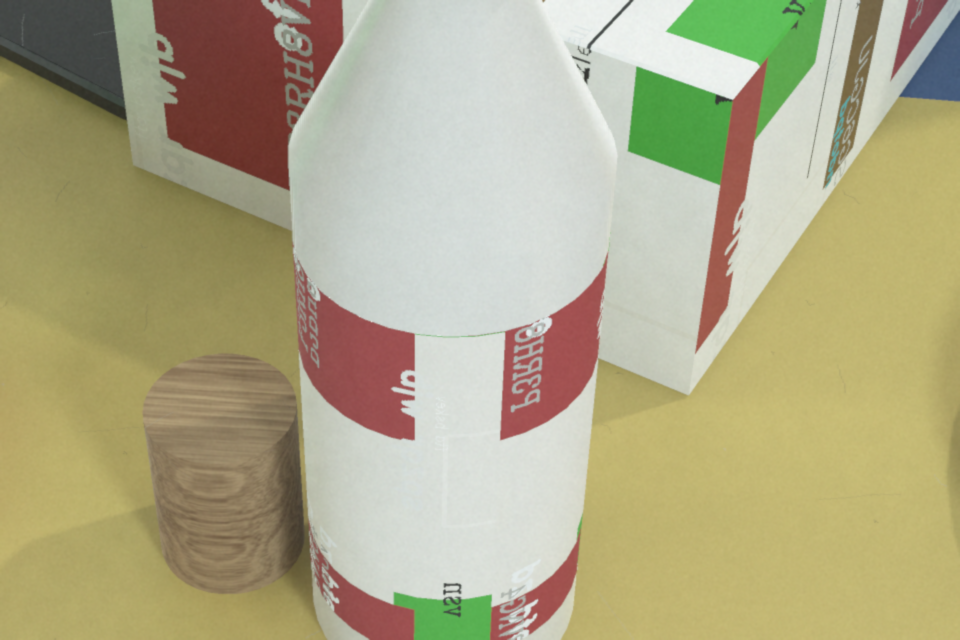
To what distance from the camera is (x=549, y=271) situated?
340 mm

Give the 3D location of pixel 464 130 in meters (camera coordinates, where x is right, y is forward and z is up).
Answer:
(-0.003, 0.323, 0.033)

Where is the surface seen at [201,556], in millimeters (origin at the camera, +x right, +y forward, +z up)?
(-66, 433, -56)

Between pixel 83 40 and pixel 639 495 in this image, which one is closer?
pixel 639 495

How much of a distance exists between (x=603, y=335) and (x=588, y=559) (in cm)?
7.1

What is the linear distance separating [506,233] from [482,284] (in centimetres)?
1.1

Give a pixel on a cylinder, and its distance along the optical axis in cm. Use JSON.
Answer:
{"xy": [226, 472], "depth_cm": 41.2}

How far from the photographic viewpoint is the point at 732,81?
430mm

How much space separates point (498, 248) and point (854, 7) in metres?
0.207

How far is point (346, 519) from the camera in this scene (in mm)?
392

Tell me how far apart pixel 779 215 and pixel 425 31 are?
214 mm

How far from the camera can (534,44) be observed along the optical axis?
326 mm

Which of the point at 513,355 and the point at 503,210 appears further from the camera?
the point at 513,355

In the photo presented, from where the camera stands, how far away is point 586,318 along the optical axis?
1.183 ft

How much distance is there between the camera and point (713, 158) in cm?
44.0

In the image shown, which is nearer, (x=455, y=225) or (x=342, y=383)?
(x=455, y=225)

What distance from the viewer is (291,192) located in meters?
0.351

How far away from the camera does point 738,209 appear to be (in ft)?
1.536
